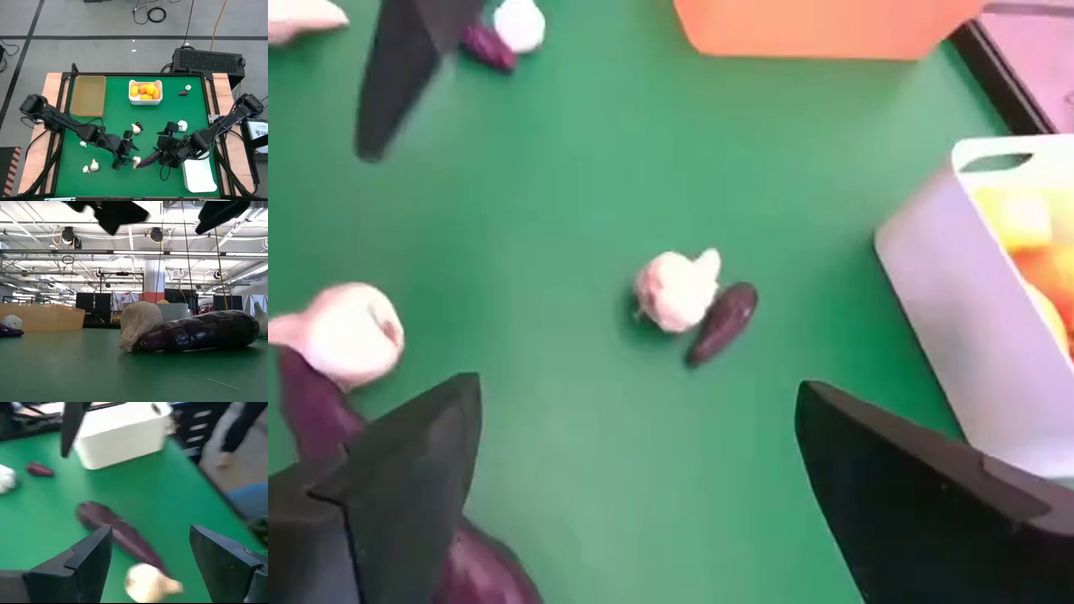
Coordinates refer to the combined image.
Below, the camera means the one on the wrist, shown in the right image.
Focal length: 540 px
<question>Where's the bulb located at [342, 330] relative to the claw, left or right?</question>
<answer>left</answer>
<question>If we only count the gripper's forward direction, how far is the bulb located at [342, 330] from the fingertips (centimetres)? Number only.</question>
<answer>11.4</answer>
